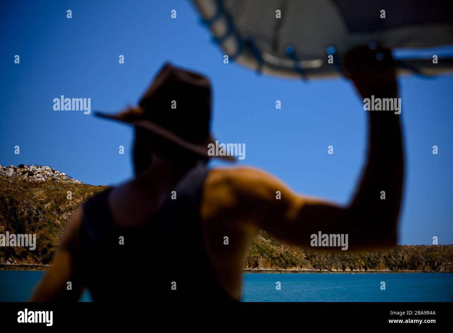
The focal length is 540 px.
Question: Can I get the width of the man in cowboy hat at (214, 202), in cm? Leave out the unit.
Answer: 54

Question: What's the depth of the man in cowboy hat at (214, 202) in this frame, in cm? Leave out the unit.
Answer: 116

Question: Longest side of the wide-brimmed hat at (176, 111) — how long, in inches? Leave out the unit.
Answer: 14

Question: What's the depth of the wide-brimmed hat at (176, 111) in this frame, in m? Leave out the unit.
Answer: 1.34

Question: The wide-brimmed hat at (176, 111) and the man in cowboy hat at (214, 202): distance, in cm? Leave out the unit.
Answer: 30

